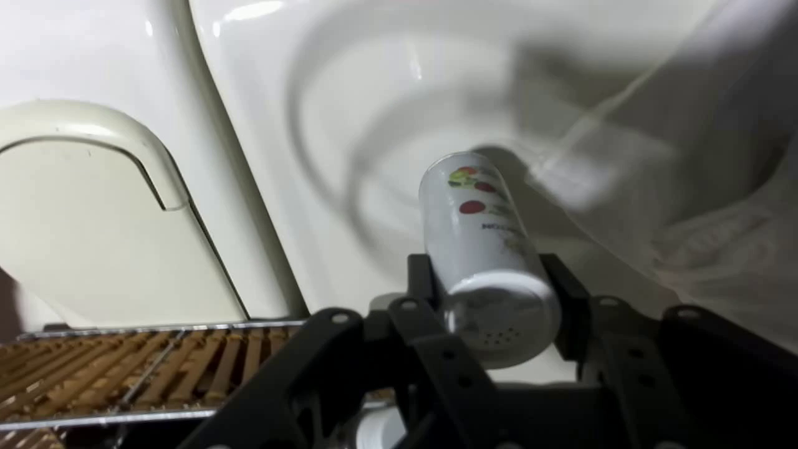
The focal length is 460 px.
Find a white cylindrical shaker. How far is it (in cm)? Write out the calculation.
Location: (467, 217)
Edges: (436, 280), (529, 240)
Size in pixels = √((529 − 436)² + (280 − 240)²) = 101 px
Actual size ≈ 3.5 cm
Distance from the camera = focal length × actual size / size in pixels = 460 × 3.5 / 101 = 15.9 cm
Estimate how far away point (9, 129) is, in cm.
23.5
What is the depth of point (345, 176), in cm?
26.7
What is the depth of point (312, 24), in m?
0.222
